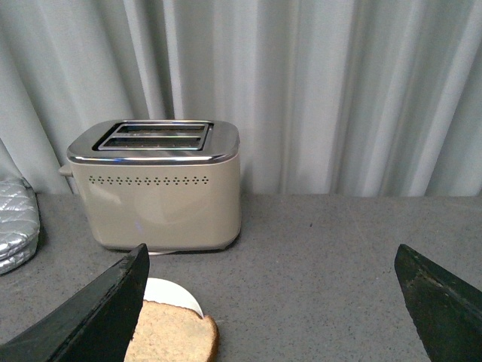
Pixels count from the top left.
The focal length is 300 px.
- The toaster @ (162,196) — how wide is it in reality?
- 236 mm
- I want to know how far the bread @ (172,342) is from the camera.
- 344 mm
- Length of the straight line joining the toaster @ (162,196) and the bread @ (172,342)?
- 188 mm
- What distance separates the toaster @ (162,196) from the camera?
- 428 mm
